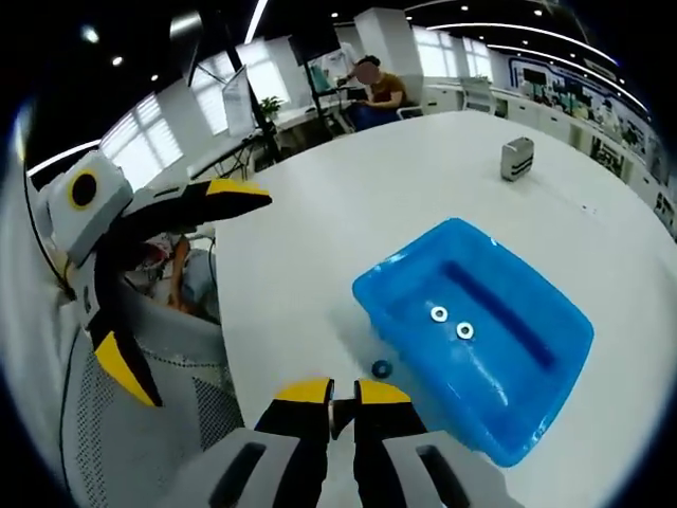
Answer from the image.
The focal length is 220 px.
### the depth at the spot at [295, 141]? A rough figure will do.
217 centimeters, roughly.

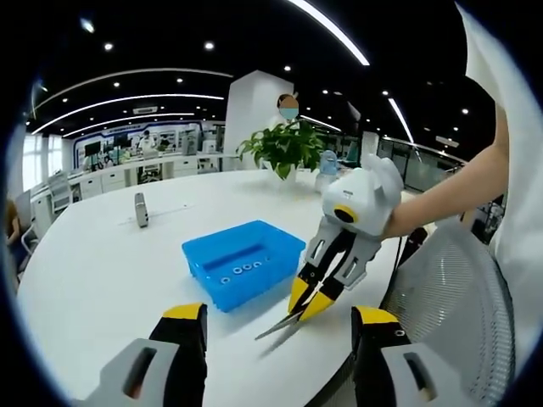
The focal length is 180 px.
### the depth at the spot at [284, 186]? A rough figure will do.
84 centimeters, roughly.

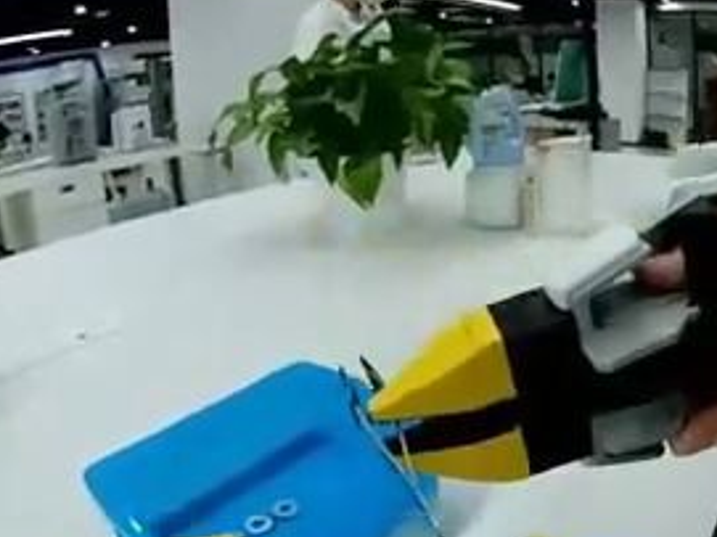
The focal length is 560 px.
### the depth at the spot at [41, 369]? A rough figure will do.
49 centimeters, roughly.

